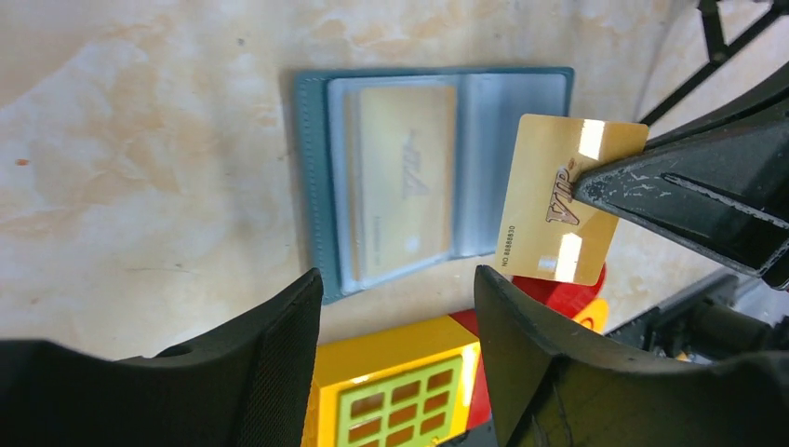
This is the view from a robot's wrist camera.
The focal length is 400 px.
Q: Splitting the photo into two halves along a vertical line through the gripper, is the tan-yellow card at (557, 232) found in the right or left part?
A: Right
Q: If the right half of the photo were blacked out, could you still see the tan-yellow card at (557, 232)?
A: No
